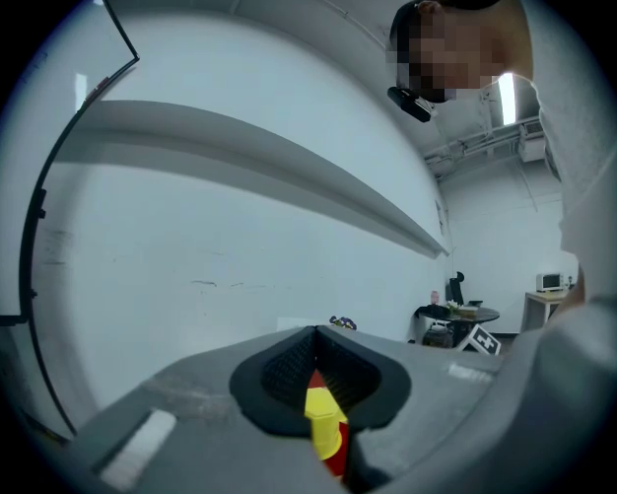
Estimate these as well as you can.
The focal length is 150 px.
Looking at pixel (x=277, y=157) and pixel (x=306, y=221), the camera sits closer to pixel (x=277, y=157).
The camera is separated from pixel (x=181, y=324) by 34.1 cm.
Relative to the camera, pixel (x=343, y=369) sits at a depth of 7.2 cm.
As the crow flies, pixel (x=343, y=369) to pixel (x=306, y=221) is 60.3 cm.
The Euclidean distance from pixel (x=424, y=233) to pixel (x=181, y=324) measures 179.9 cm.
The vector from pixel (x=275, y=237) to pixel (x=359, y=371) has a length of 53.0 cm.
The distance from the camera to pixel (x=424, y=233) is 123.1 cm.
